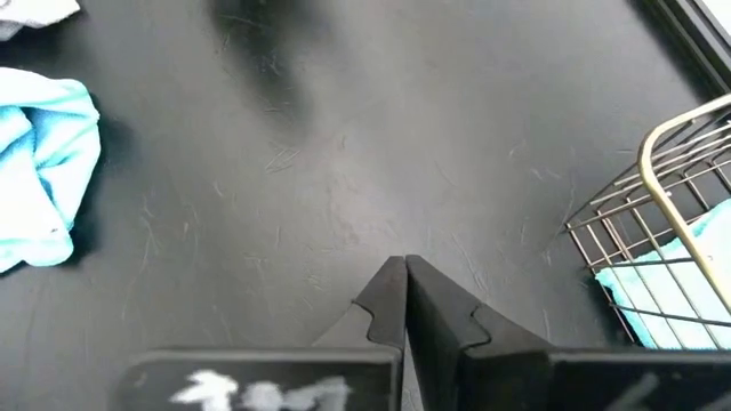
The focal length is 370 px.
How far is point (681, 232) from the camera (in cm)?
13.9
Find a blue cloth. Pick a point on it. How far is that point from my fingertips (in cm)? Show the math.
Where the fingertips would meet: at (403, 271), depth ≈ 10.9 cm
Blue cloth: at (49, 115), depth ≈ 26.0 cm
Forward = object depth - fingertip depth = 26.0 - 10.9 = 15.1 cm
Right of the fingertips ≈ -23.7 cm
Down from the fingertips ≈ -8.5 cm
Total distance = sqrt(forward^2 + right^2 + down^2) = sqrt(15.1^2 + (-23.7)^2 + (-8.5)^2) = 29.4 cm
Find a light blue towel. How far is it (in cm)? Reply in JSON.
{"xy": [712, 227], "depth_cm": 24.0}
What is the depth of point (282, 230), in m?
0.272
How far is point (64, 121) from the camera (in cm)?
26.4
